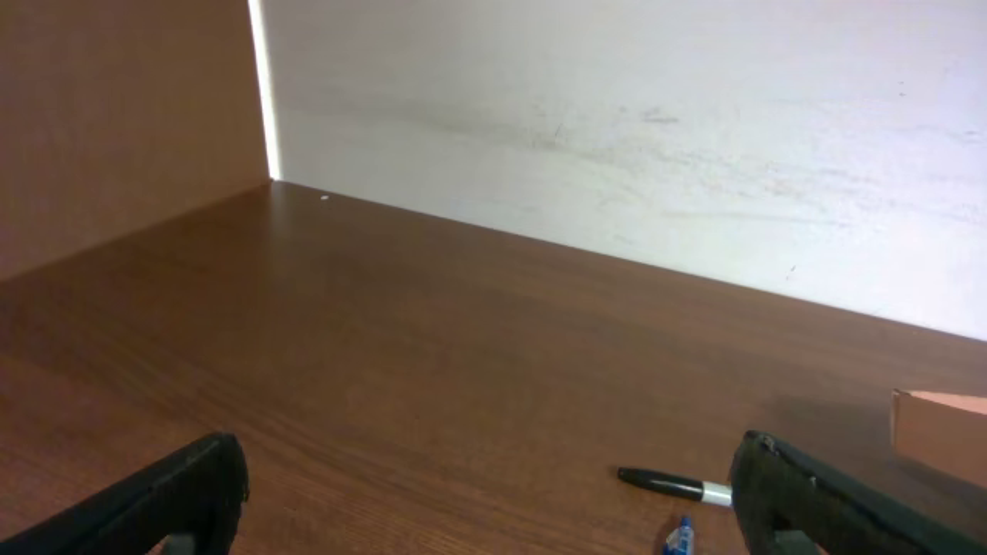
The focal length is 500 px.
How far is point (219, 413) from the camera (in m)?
0.34
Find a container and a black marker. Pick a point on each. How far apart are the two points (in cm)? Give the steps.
Container: pixel (941, 432), depth ≈ 29.0 cm
Black marker: pixel (674, 487), depth ≈ 31.0 cm
Difference across the image ≈ 15.5 cm
Depth difference = 31.0 − 29.0 = 2.0 cm
Straight-line distance = √(difference across the image² + depth difference²) = √(15.5² + 2.0²) = 15.6 cm
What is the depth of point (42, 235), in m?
0.48
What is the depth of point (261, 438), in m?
0.32
